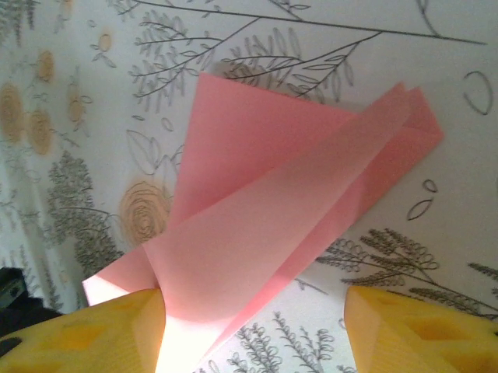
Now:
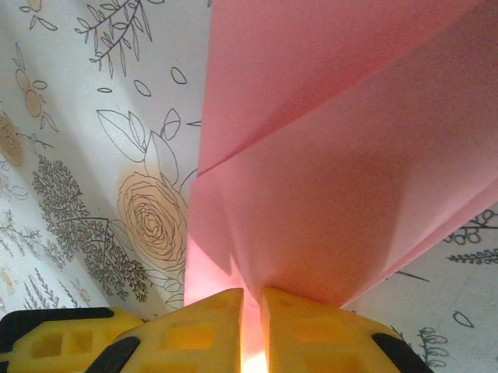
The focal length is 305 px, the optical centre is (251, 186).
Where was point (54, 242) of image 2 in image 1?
[51, 225]
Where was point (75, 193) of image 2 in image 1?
[86, 186]
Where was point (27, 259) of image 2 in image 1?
[16, 235]
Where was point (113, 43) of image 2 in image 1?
[155, 89]
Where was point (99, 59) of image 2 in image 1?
[140, 96]
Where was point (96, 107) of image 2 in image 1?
[127, 128]
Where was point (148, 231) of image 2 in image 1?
[140, 228]
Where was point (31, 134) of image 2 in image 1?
[64, 132]
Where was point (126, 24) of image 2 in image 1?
[168, 80]
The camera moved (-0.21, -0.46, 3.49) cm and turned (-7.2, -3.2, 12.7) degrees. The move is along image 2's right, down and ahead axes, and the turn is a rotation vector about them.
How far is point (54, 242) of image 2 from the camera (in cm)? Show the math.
Same point in image 1: (51, 225)
Lens distortion: small
Corrected for the turn = (51, 225) rotated by (7.2, 3.2, -12.7) degrees = (86, 225)
Shift in x = 86 - 54 = 32 px
Pixels from centre = 86 - 251 = -165 px
Depth = (focal length * move right - pixels from centre * move ahead) / shift = (305 * (-0.21) - (-165) * 3.49) / 32 = (-64.05 - (-575.85)) / 32 = 511.8 / 32 = 16.0 cm
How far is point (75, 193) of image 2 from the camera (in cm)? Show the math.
Same point in image 1: (86, 186)
Lens distortion: small
Corrected for the turn = (86, 186) rotated by (7.2, 3.2, -12.7) degrees = (107, 182)
Shift in x = 107 - 75 = 32 px
Pixels from centre = 107 - 251 = -144 px
Depth = (focal length * move right - pixels from centre * move ahead) / shift = (305 * (-0.21) - (-144) * 3.49) / 32 = (-64.05 - (-502.56)) / 32 = 438.51 / 32 = 13.7 cm
